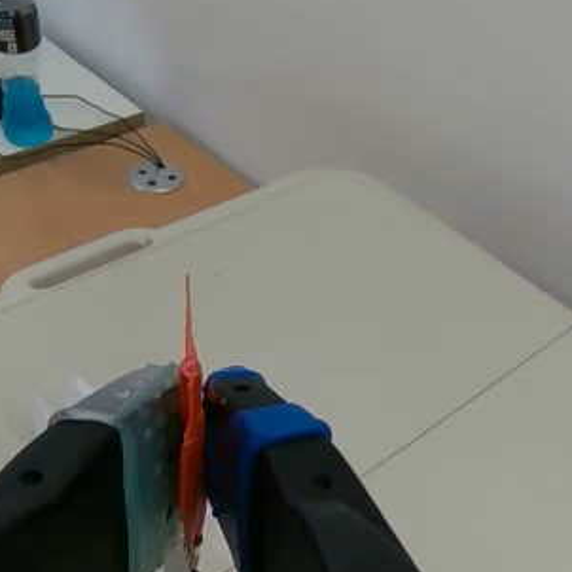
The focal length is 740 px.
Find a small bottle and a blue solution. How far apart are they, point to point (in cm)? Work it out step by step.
Small bottle: pixel (8, 12), depth ≈ 92.7 cm
Blue solution: pixel (25, 116), depth ≈ 105.8 cm
Gap in the image plane ≈ 8.9 cm
Depth gap = 105.8 - 92.7 = 13.1 cm
Straight-line distance = sqrt(gap in the image plane^2 + depth gap^2) = sqrt(8.9^2 + 13.1^2) = 15.8 cm
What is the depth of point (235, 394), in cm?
11.5
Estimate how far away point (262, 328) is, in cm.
54.1
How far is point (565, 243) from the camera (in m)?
0.72
